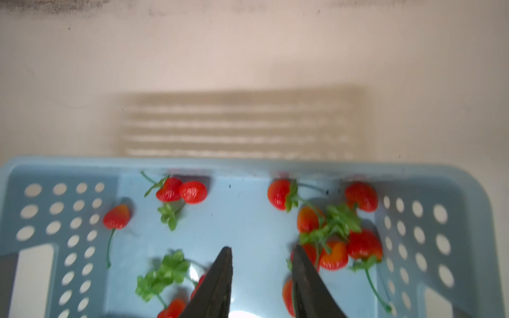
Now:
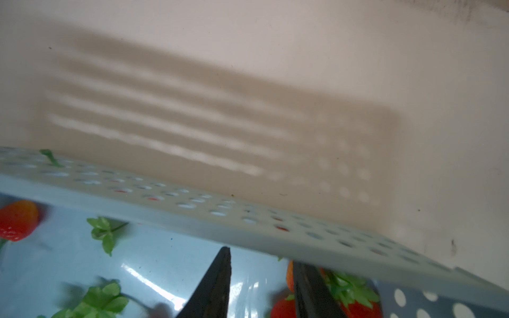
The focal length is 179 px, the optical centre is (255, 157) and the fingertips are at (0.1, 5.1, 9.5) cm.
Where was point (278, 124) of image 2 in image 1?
[271, 118]
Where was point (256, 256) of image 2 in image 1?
[271, 217]
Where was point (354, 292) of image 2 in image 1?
[347, 223]
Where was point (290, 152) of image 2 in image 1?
[283, 135]
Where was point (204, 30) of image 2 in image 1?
[210, 70]
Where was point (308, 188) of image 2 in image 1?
[302, 158]
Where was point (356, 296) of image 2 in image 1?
[349, 225]
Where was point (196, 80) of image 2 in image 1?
[210, 104]
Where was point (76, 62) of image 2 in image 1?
[136, 113]
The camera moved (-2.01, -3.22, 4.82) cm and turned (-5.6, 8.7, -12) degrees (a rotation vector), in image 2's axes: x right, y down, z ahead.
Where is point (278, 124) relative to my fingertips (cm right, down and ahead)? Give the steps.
Same point in image 1: (271, 118)
Lens distortion: small
With the camera's turn undone = (271, 118) rotated by (5.6, -8.7, 12) degrees = (254, 101)
Shift in x = 254 - 278 = -24 px
Pixels from centre = 254 - 255 = -1 px
Depth = (focal length * move right - pixels from centre * move ahead) / shift = (179 * (-2.01) - (-1) * 4.82) / (-24) = (-359.79 - (-4.82)) / (-24) = -354.97 / (-24) = 14.8 cm
Right of the camera ~ 1.9 cm
Down from the camera ~ -2.5 cm
From the fingertips = (right, down, depth) - fingertips = (1.9, -2.5, 14.8) - (0.1, 5.1, 9.5) = (1.8, -7.6, 5.3) cm
Would the fingertips close on that exact spot? no
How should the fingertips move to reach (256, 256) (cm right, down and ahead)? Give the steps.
Same point in image 1: (271, 217)
Lens distortion: small
With the camera's turn undone = (271, 217) rotated by (5.6, -8.7, 12) degrees = (233, 197)
Shift in y = 197 - 256 = -59 px
Pixels from centre = 197 - 157 = 40 px
Depth = (focal length * move down - pixels from centre * move ahead) / shift = (179 * (-3.22) - 40 * 4.82) / (-59) = (-576.38 - 192.8) / (-59) = -769.18 / (-59) = 13.0 cm
Right of the camera ~ 0.1 cm
Down from the camera ~ 6.8 cm
From the fingertips = (right, down, depth) - fingertips = (0.1, 6.8, 13.0) - (0.1, 5.1, 9.5) = (0.0, 1.7, 3.5) cm
Would the fingertips close on that exact spot? no
